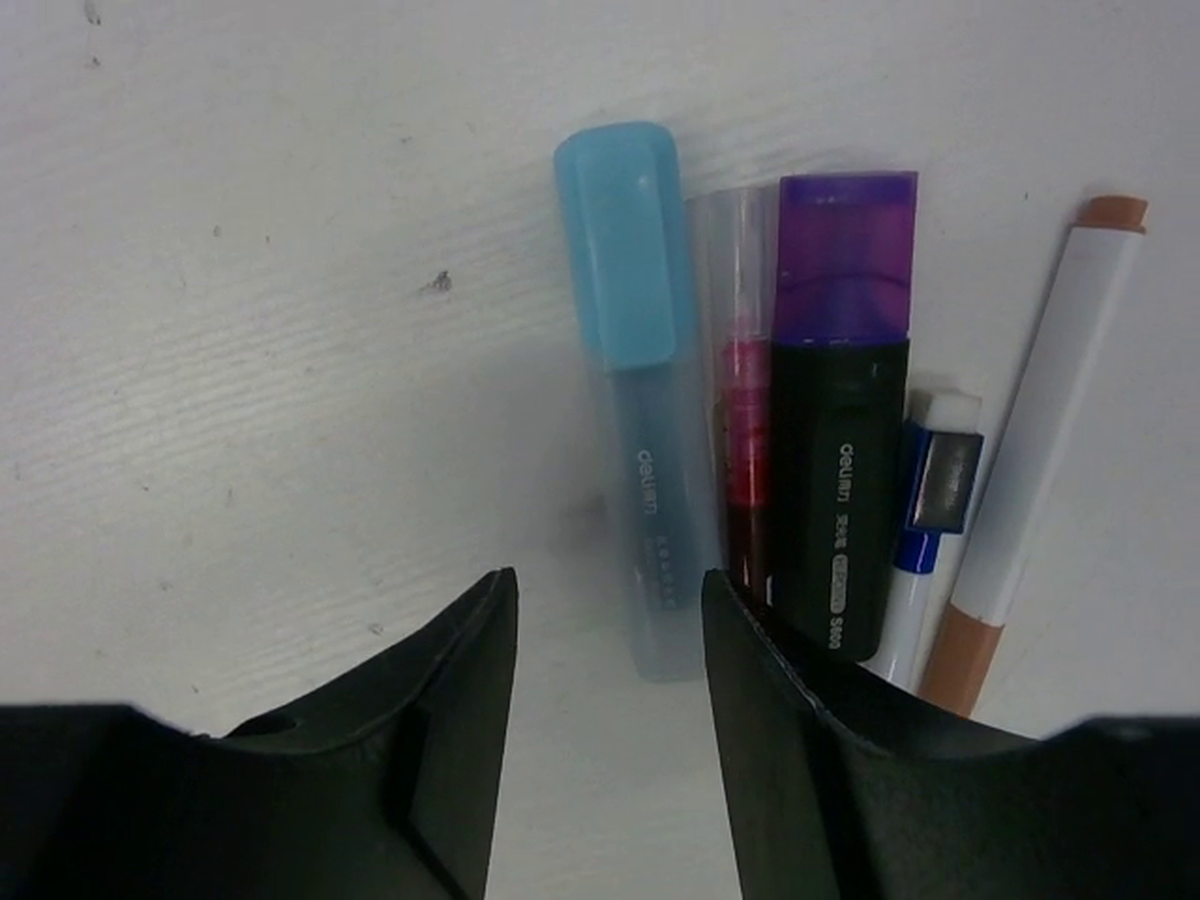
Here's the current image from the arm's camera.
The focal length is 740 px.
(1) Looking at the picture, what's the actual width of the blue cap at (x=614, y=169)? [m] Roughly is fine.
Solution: I'd estimate 0.02 m.
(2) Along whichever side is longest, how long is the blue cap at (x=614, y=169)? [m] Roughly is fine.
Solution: It measures roughly 0.04 m.
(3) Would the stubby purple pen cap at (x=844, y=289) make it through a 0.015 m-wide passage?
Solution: no
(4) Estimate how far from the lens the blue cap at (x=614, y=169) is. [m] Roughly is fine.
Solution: Looks like 0.14 m.
